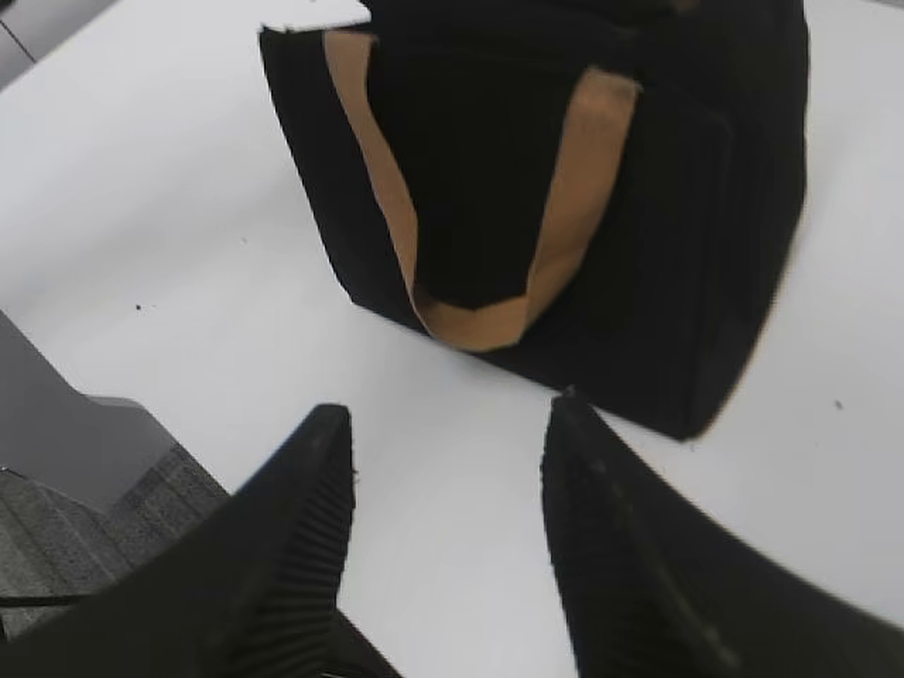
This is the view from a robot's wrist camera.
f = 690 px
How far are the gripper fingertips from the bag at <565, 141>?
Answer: 19.6 centimeters
